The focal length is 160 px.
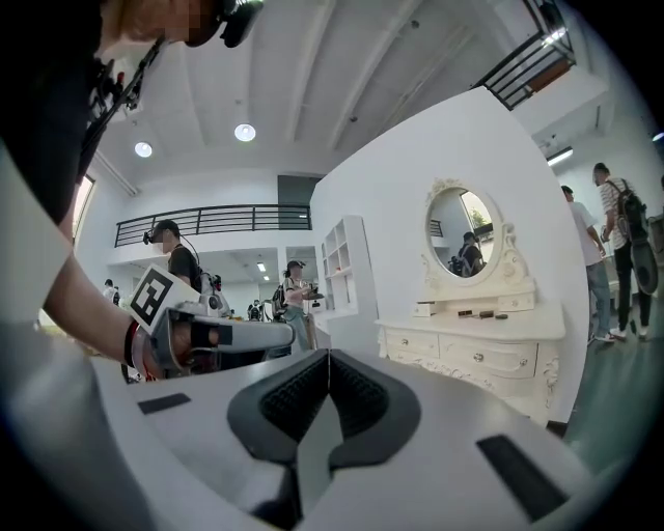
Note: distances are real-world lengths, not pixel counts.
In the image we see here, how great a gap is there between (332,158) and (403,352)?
4.619m

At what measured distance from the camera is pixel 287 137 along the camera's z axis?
3.140 metres

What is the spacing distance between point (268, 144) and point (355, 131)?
7.244 ft

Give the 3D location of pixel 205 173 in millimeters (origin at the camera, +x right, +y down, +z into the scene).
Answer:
(-3306, -2521, 3053)

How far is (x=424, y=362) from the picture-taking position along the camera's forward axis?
0.517m

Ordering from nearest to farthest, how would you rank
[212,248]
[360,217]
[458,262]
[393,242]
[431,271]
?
[458,262] → [431,271] → [393,242] → [360,217] → [212,248]

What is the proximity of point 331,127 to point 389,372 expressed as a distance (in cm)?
463.6

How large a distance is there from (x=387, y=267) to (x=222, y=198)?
13.078 feet

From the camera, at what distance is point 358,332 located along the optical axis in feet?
4.182

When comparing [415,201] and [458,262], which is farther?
[415,201]

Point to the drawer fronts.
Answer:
(472, 356)

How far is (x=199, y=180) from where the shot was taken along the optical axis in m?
2.992

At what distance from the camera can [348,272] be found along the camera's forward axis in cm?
157.9

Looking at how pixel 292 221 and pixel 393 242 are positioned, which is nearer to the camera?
pixel 393 242

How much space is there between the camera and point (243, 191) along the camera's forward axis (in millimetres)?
3303

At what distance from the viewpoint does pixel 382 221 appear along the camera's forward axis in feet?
4.157

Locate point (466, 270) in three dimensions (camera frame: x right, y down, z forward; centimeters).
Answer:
(68.8, 0.0, 66.7)

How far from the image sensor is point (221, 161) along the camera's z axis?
3027 millimetres
